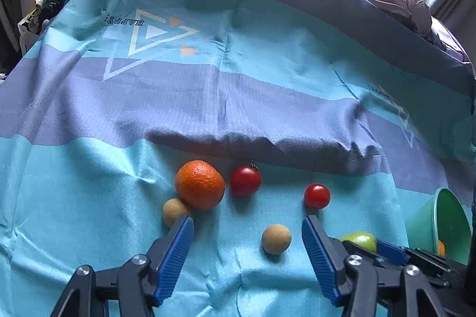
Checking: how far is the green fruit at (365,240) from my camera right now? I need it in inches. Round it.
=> 7in.
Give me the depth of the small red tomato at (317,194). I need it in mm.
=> 204mm.
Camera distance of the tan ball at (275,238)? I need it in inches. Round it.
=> 7in.
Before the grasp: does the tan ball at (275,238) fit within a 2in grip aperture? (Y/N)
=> Y.
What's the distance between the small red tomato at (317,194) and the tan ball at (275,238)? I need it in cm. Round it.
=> 7cm.
